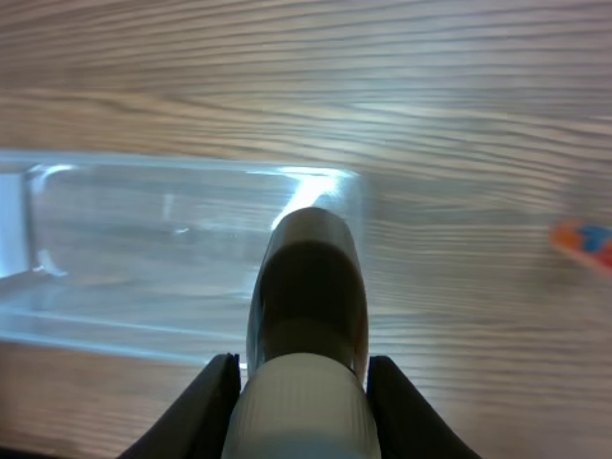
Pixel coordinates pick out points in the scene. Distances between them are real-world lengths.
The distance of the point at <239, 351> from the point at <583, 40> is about 0.370 metres.
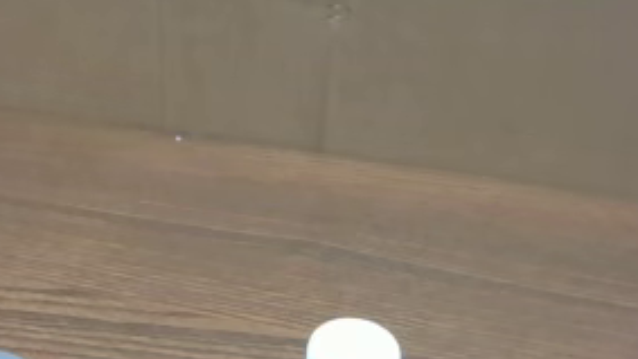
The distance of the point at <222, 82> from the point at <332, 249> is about 0.213 metres.
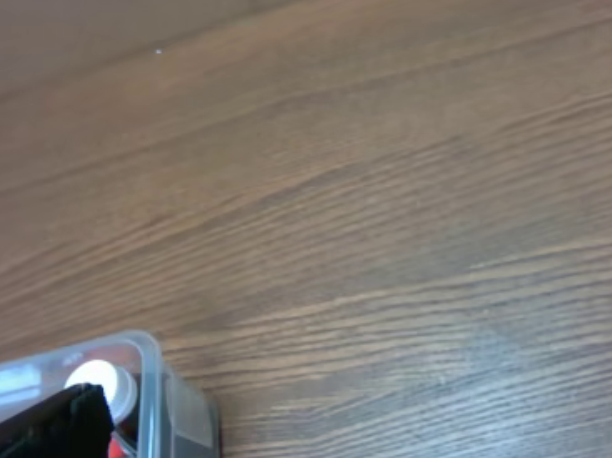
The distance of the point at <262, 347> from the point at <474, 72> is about 0.296 metres.
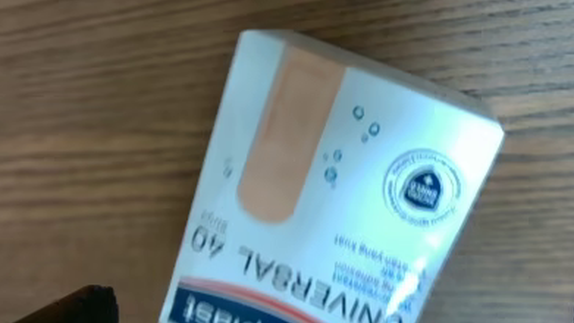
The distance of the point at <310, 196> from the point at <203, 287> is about 0.050 metres.
